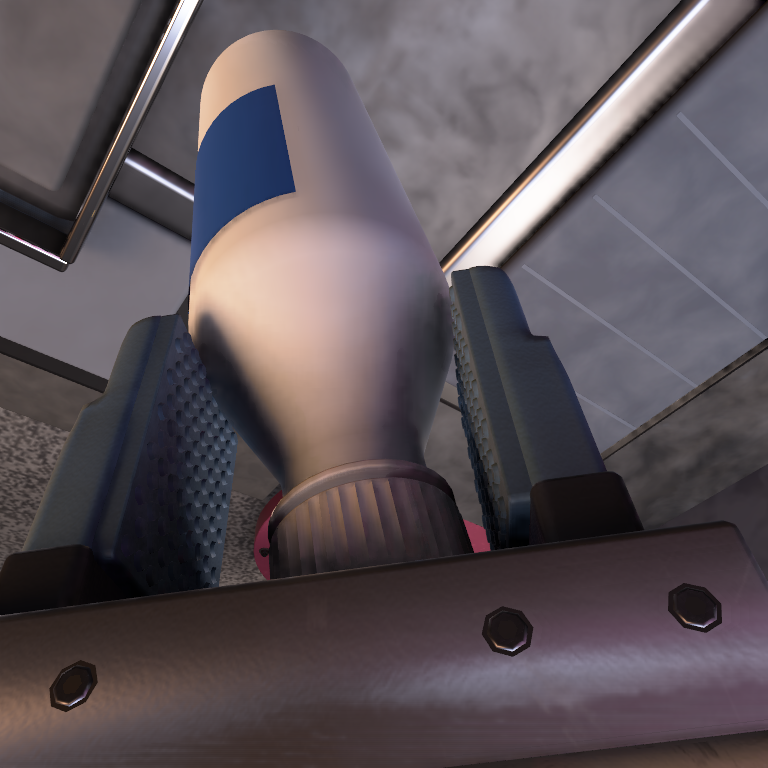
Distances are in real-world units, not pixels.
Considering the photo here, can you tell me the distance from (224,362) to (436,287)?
0.045 metres

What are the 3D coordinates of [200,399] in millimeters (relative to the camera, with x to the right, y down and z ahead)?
(-36, 3, 123)

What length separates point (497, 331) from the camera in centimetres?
10.1

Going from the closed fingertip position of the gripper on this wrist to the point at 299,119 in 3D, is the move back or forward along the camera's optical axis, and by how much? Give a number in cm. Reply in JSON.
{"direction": "forward", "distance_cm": 2.8}

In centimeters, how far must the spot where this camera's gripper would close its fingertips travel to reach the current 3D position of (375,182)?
4.4

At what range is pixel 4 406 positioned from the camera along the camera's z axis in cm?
107.1

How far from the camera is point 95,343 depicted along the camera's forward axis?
1.435 feet

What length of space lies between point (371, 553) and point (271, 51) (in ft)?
0.585

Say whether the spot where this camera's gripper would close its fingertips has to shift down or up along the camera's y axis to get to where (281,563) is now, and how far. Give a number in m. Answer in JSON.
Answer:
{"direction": "down", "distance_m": 0.030}

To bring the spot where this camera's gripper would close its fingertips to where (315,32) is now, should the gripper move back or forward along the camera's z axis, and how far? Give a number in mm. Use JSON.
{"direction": "forward", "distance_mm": 197}

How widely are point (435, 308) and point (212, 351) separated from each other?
0.045 meters

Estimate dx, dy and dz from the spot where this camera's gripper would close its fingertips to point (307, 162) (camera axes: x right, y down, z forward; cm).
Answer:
(-0.6, -4.5, 1.0)

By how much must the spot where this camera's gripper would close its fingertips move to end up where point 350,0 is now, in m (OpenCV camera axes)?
(-0.006, -0.191, 0.188)

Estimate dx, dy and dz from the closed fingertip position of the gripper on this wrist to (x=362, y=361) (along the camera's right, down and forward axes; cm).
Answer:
(0.7, 0.0, -2.0)

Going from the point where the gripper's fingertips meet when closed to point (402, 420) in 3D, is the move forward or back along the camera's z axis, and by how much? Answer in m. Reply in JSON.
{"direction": "back", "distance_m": 0.021}

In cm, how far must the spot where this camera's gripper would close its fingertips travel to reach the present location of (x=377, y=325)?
2.0

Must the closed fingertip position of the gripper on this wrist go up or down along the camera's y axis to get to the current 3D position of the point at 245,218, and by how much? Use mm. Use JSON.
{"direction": "up", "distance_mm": 30}

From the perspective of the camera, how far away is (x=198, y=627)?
6.5 cm

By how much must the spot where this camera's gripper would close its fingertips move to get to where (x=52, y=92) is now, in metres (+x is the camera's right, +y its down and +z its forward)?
(-0.150, -0.137, 0.174)

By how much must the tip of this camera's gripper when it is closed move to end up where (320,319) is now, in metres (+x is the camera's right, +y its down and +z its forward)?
(-0.001, -0.007, -0.018)
